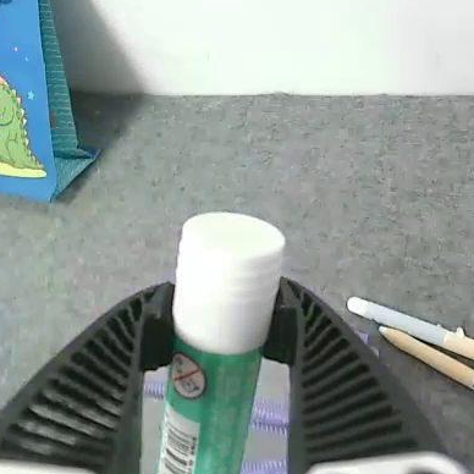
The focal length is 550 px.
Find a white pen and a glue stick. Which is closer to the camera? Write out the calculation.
White pen: pixel (457, 342), depth ≈ 35.1 cm
Glue stick: pixel (230, 262), depth ≈ 11.1 cm
Compare the depths: 11.1 < 35.1
Answer: glue stick
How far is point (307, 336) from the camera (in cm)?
11.1
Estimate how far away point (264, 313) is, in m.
0.119
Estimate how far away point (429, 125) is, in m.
0.478
